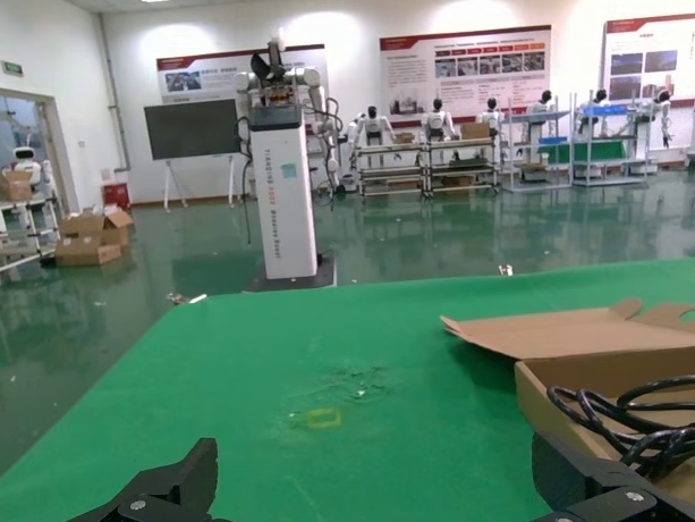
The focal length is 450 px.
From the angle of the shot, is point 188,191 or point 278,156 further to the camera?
point 188,191

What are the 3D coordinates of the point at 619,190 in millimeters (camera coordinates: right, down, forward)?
(3251, -847, 5317)

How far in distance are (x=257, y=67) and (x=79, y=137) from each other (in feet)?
15.141

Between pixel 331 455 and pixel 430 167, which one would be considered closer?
pixel 331 455

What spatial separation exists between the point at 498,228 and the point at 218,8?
5101 millimetres

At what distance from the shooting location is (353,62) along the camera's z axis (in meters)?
6.393

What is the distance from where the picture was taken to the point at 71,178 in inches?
233.03

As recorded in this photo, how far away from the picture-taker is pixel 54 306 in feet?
10.713

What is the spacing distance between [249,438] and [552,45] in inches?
286.48

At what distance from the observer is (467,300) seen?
82.9cm

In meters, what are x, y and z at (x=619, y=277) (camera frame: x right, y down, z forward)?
(0.536, 0.032, 0.879)

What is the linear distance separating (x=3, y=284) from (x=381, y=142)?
4.462 m

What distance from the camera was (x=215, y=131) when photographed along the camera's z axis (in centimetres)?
628.1

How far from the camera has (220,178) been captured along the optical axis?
21.723ft

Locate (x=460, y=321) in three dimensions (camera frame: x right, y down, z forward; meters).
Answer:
(0.184, 0.098, 0.727)

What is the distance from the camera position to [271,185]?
274.0cm

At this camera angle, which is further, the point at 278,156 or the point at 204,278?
the point at 204,278

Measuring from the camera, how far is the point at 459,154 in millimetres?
5910

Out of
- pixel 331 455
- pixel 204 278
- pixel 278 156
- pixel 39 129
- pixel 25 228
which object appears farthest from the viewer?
pixel 39 129

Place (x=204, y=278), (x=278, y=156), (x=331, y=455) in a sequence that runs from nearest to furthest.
(x=331, y=455) < (x=278, y=156) < (x=204, y=278)

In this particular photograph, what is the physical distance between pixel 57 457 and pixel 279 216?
2.339 metres

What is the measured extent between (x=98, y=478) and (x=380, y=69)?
22.064 feet

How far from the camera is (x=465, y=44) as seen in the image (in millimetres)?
6301
